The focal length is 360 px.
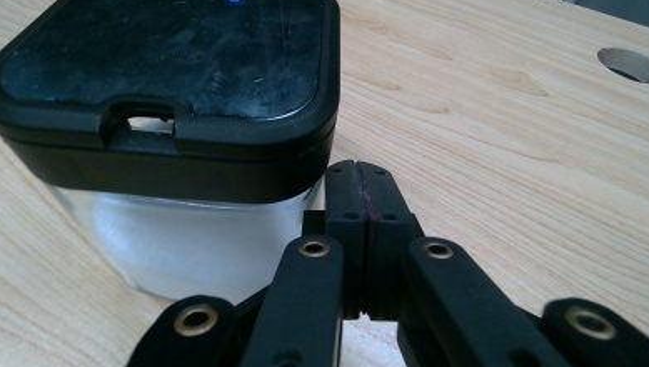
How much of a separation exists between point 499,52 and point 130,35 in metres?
0.260

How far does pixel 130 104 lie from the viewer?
0.222 feet

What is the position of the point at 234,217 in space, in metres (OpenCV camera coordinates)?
(-0.023, 0.009, 0.091)

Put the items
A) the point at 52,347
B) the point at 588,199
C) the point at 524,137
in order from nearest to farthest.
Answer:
the point at 52,347, the point at 588,199, the point at 524,137

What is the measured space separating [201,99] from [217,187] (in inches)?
0.70

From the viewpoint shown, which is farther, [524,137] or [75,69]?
[524,137]

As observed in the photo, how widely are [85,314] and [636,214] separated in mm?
243

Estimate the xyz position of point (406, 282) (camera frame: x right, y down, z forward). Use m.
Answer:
(0.017, 0.021, 0.077)

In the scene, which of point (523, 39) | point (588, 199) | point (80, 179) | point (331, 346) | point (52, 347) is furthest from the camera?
point (523, 39)

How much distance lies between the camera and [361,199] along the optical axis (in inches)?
3.51

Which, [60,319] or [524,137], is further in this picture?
[524,137]

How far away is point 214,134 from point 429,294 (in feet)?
0.158

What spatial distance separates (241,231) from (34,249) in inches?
4.23

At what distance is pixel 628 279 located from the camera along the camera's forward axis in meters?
0.153

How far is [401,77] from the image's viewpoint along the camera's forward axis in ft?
0.765

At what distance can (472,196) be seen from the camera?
6.87 inches

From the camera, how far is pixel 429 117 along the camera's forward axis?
210mm

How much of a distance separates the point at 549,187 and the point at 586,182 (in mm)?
22

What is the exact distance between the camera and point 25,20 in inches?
9.48

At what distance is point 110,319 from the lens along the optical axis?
0.408ft

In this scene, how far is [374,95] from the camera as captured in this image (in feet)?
0.718

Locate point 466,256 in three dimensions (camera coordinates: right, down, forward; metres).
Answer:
(0.028, 0.015, 0.072)

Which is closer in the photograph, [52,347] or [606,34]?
[52,347]
